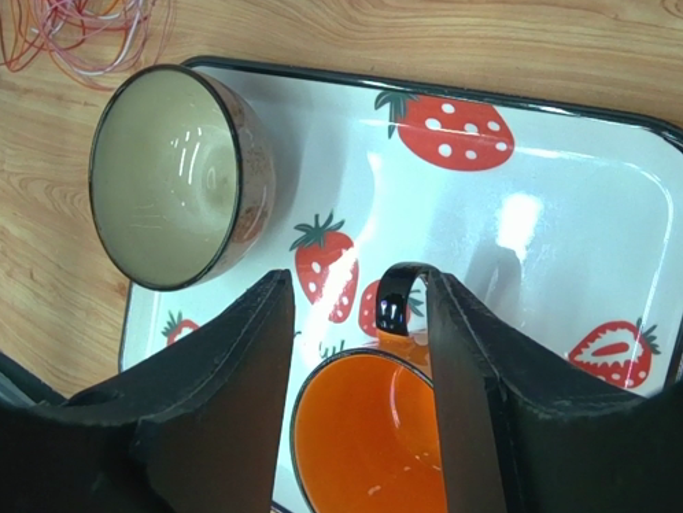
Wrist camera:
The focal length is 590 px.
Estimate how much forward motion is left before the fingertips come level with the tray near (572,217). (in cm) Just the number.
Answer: 9.3
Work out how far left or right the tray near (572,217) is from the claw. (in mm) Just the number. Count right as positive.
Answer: +100
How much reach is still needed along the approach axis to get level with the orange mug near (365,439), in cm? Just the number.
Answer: 1.8
